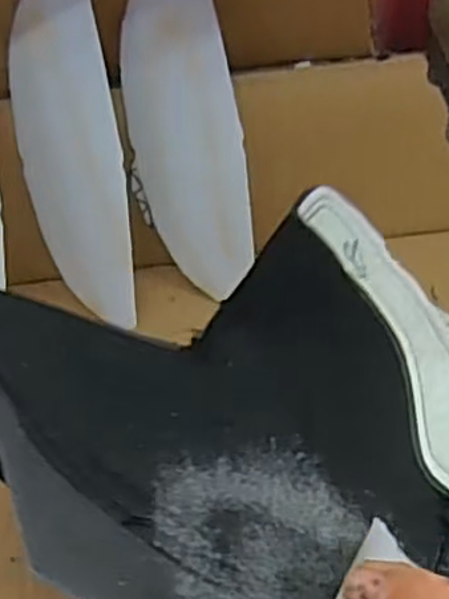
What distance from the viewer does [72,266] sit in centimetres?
58.0

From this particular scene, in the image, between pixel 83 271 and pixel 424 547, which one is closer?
pixel 424 547

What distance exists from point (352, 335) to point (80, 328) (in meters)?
0.12

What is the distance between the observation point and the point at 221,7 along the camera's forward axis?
20.16 inches

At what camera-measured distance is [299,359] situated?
1.043 ft

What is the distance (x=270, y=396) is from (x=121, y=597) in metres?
0.10

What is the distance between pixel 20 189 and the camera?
1.878 ft

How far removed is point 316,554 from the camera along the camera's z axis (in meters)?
0.28

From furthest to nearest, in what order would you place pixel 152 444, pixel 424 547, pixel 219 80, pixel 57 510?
pixel 219 80
pixel 424 547
pixel 152 444
pixel 57 510

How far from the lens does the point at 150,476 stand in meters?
0.26

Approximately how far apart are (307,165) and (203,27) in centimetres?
12.0

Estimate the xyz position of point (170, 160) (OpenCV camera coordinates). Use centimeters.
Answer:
(-3.5, -8.9, 56.0)

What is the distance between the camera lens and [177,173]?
0.56 metres

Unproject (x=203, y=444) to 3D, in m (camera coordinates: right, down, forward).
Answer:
(-0.007, 0.048, 0.275)

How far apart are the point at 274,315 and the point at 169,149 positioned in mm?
263

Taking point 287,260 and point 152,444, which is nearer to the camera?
point 152,444

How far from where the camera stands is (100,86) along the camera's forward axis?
1.704 ft

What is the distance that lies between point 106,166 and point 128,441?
0.31 m

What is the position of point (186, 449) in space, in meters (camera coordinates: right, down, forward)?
(-0.012, 0.049, 0.269)

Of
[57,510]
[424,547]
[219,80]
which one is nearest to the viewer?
[57,510]

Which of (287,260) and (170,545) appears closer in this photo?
(170,545)

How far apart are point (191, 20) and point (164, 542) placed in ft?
1.17

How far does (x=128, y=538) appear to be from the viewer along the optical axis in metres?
0.24
